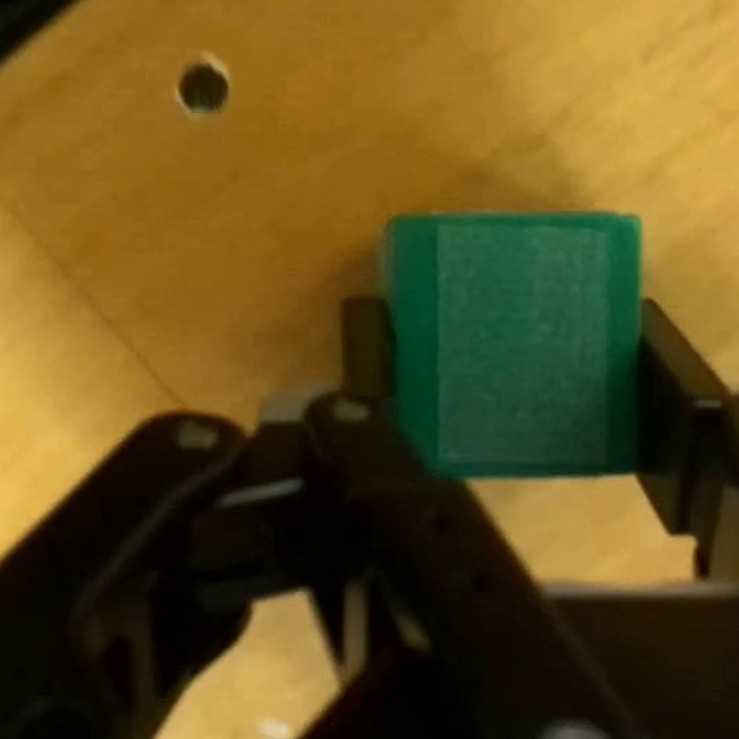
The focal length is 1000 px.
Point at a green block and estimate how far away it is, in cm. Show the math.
Location: (509, 285)
Edges: (511, 215), (511, 475)
Apparent size = 475 - 215 = 260 px
Physical size ~ 3.9 cm
Distance = focal length * physical size / apparent size = 1000 * 3.9 / 260 = 15.0 cm
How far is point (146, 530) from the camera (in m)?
0.100
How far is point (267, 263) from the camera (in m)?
0.184
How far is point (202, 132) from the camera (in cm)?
18.1
